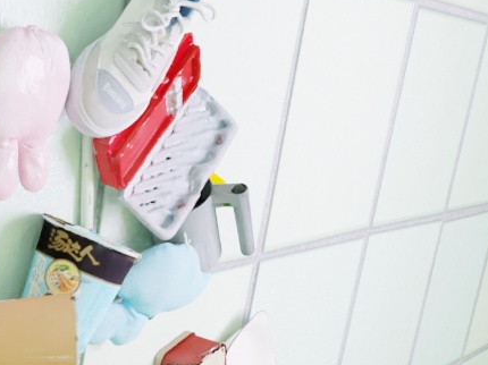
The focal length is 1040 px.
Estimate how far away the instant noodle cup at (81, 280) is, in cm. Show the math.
Edges: (136, 251), (78, 353)
Physical span: about 11.9 cm
Apparent span = sqrt((136 - 78)^2 + (353 - 251)^2) = 117 px
Depth = focal length * physical span / apparent span = 1040 * 11.9 / 117 = 105.8 cm
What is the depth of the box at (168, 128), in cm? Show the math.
Edges: (200, 57), (98, 173)
Physical span: about 17.0 cm
Apparent span = sqrt((200 - 98)^2 + (173 - 57)^2) = 154 px
Depth = focal length * physical span / apparent span = 1040 * 17.0 / 154 = 114.8 cm
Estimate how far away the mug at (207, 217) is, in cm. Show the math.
Edges: (248, 190), (199, 260)
Physical span: about 10.0 cm
Apparent span = sqrt((248 - 199)^2 + (260 - 190)^2) = 85 px
Depth = focal length * physical span / apparent span = 1040 * 10.0 / 85 = 122.4 cm
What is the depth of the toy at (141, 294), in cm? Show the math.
Edges: (89, 344), (203, 270)
Physical span: about 15.5 cm
Apparent span = sqrt((203 - 89)^2 + (344 - 270)^2) = 136 px
Depth = focal length * physical span / apparent span = 1040 * 15.5 / 136 = 118.5 cm
